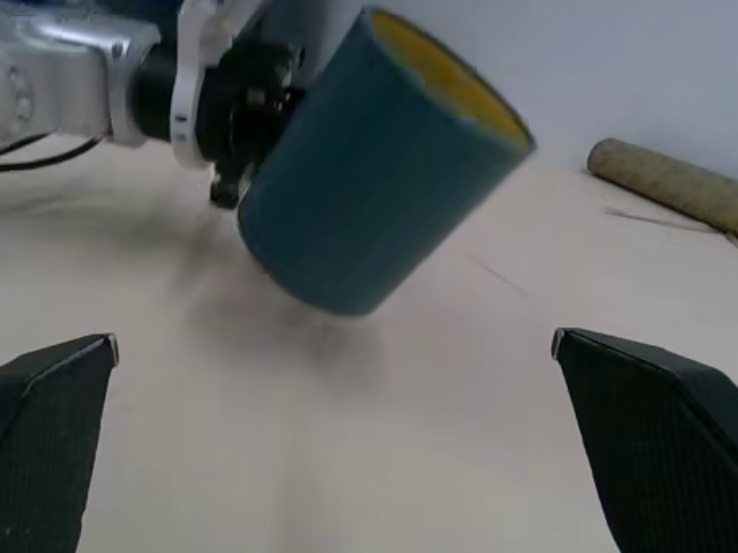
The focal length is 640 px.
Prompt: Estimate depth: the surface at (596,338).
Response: 9.7 cm

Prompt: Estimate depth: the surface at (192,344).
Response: 27.6 cm

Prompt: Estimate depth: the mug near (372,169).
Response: 22.4 cm

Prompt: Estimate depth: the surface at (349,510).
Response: 21.2 cm

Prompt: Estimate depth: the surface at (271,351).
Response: 28.6 cm

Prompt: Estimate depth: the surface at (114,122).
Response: 29.9 cm

